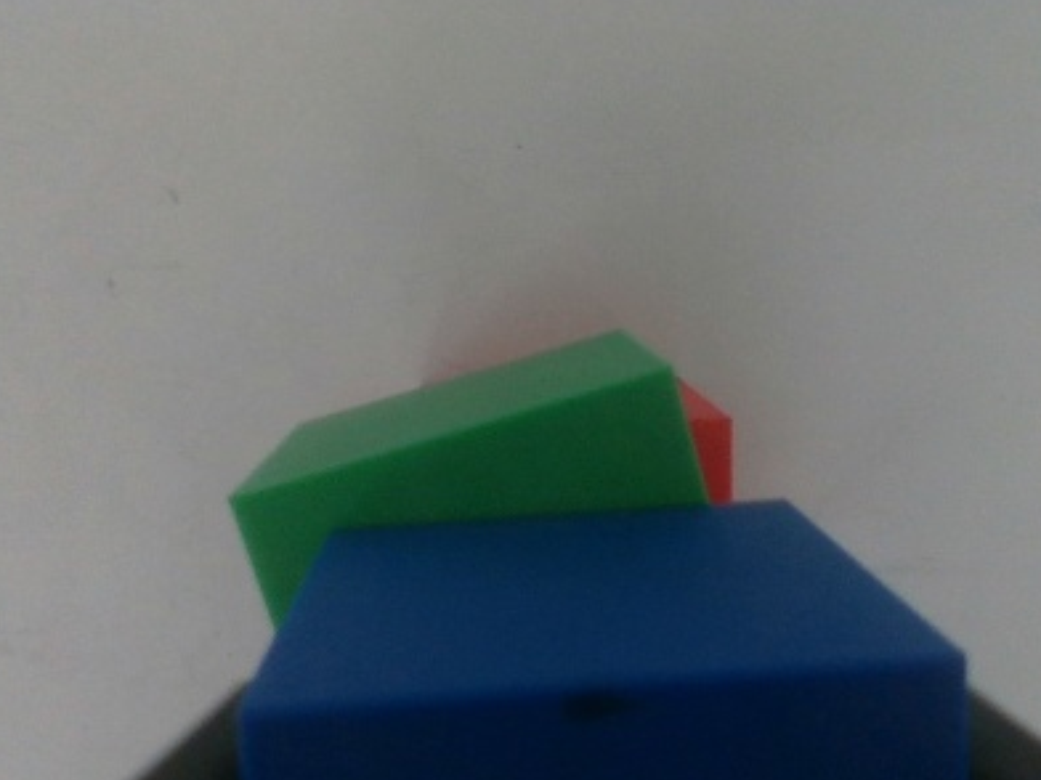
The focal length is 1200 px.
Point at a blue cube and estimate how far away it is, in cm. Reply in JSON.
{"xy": [601, 730], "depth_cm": 9.1}
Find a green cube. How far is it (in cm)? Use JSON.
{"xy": [468, 465], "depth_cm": 13.0}
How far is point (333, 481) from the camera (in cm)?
12.9
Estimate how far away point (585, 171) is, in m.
0.220
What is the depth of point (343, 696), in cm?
9.1
